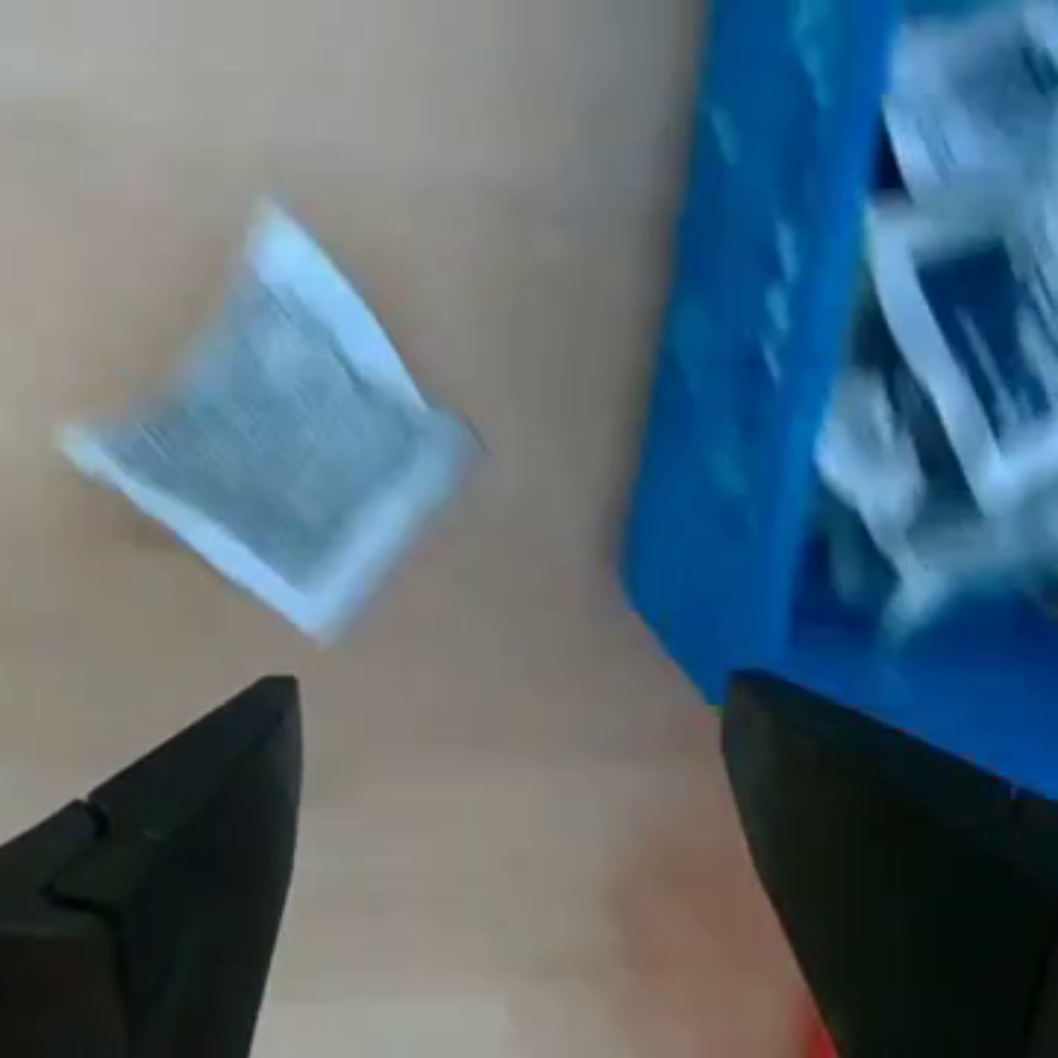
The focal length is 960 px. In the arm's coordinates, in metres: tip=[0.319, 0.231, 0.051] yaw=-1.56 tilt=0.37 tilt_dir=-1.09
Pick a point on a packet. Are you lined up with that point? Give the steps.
Packet: at (289, 456)
Where the gripper would land: (378, 598)
Error right in the picture ≈ -0.016 m
Error up in the picture ≈ 0.024 m
Picture right, in the arm's axes = (cos(yaw), sin(yaw)) = (cos(-1.56), sin(-1.56)) = (0.011, -1.000)
Picture up, in the arm's axes = (-sin(yaw), cos(yaw)) = (1.000, 0.011)
Move = error right · picture right + error up · picture up = -0.016 · (0.011, -1.000) + 0.024 · (1.000, 0.011) = (0.024, 0.016) m
Target = tip + move = (0.319, 0.231) + (0.024, 0.016) = (0.343, 0.247) m
Distance to move = √(0.024² + 0.016²) = 0.029 m
Lined up (within 0.02 m)? 0.029 ≥ 0.02, so no
